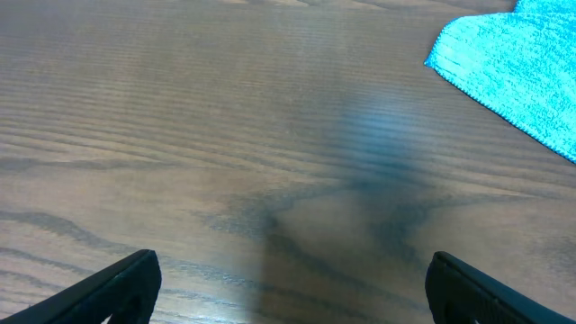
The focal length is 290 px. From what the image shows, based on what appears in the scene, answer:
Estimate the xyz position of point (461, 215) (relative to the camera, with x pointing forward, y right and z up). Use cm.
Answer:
(19.5, 11.5, -3.6)

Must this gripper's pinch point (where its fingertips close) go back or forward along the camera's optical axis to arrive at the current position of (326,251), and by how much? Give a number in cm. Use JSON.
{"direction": "forward", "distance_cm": 9.5}

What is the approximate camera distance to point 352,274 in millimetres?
184

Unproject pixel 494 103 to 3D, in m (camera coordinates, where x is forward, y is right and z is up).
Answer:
(0.227, 0.160, 0.047)

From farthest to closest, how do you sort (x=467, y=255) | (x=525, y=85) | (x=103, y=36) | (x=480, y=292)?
1. (x=103, y=36)
2. (x=525, y=85)
3. (x=467, y=255)
4. (x=480, y=292)

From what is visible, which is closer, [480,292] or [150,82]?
[480,292]

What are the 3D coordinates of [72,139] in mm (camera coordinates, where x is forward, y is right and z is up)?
(236, -177, 19)

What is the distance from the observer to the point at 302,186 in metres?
0.209

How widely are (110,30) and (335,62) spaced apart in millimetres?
224

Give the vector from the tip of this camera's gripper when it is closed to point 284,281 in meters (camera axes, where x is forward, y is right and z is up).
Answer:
(0.089, -0.002, -0.041)

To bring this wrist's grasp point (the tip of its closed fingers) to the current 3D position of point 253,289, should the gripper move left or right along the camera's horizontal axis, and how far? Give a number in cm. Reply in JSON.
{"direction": "left", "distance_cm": 2.2}

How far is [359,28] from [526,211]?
199 millimetres

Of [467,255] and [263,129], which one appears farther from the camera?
[263,129]

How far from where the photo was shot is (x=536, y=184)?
0.201 metres

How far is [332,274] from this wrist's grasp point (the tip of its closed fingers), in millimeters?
101

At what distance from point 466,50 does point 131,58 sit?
0.298m

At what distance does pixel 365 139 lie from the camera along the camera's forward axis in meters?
0.223

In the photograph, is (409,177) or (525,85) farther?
(525,85)

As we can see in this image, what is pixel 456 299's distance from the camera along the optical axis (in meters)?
0.078

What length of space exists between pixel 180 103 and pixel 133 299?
0.191 m

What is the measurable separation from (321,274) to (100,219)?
6.31 inches

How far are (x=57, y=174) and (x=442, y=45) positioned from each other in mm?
333

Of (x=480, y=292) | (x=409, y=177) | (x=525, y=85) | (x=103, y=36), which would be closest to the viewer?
(x=480, y=292)

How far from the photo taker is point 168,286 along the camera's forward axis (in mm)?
186

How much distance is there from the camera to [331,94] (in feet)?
0.790

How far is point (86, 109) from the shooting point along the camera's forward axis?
247 mm

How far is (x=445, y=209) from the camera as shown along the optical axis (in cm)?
19.8
